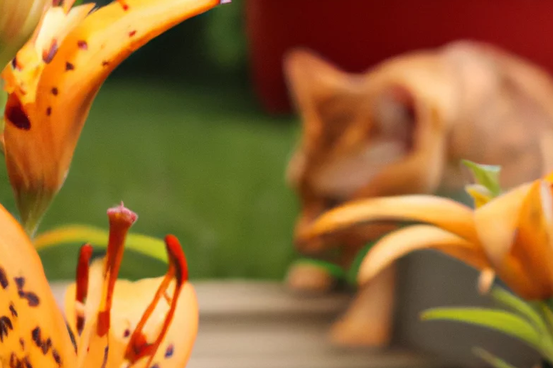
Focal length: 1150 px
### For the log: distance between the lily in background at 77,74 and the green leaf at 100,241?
Approximately 0.103 meters.

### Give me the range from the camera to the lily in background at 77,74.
Approximately 0.332 meters.

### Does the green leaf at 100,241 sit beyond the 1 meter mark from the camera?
no

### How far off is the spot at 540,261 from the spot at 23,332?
Straight line: 0.162 meters.

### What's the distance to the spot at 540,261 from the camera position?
Roughly 0.363 meters.

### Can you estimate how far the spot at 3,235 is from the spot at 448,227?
My estimate is 0.143 meters.

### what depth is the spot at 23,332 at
It's roughly 0.331 meters from the lens.

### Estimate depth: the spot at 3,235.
It's about 0.330 meters away.

